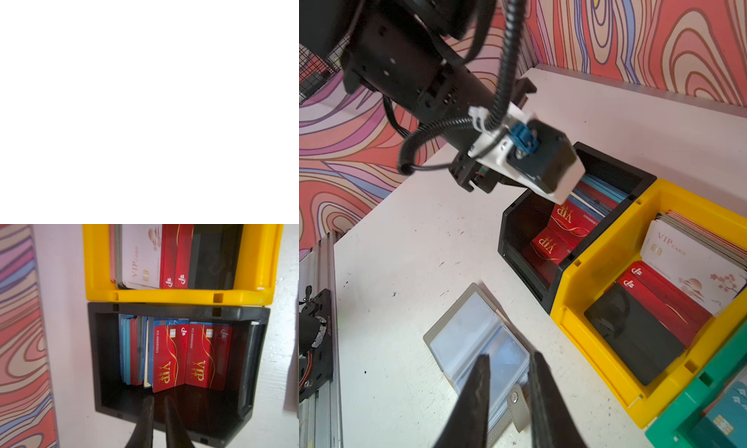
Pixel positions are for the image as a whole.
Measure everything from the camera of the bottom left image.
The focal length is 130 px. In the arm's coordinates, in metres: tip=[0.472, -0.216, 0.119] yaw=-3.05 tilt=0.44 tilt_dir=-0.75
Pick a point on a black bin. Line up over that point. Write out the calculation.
Black bin: at (173, 311)
Where the gripper would land: (177, 361)
Error right in the image ≈ 0.004 m
Error up in the image ≈ 0.064 m
Image right, in the arm's axes = (cos(yaw), sin(yaw)) = (cos(-3.05), sin(-3.05)) = (-0.996, -0.091)
Image up, in the arm's axes = (-sin(yaw), cos(yaw)) = (0.091, -0.996)
Move = error right × image right + error up × image up = 0.004 × (-0.996, -0.091) + 0.064 × (0.091, -0.996) = (0.002, -0.064) m
Target = tip + move = (0.472, -0.216) + (0.002, -0.064) = (0.474, -0.280) m
Length of the move = √(0.002² + (-0.064)²) = 0.064 m
Already lined up (within 0.02 m)? 0.064 ≥ 0.02, so no
